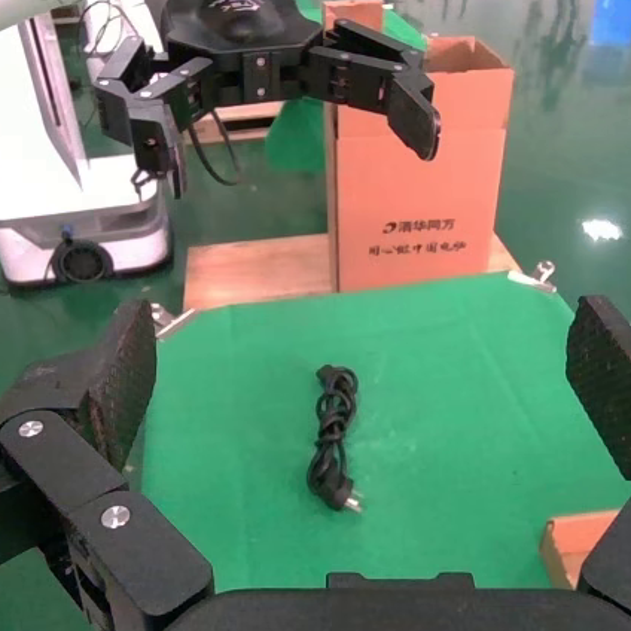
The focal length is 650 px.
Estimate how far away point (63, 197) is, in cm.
206.4
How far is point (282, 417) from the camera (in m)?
0.78
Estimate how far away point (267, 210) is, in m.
2.42
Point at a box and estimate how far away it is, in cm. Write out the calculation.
Pixel: (410, 204)
Opposite edges: (328, 167), (502, 159)
Span in the image = √((502 - 328)² + (167 - 159)²) = 174 px
Physical span ≈ 38.5 cm
Depth = focal length · physical span / span in the image = 650 · 38.5 / 174 = 143.8 cm
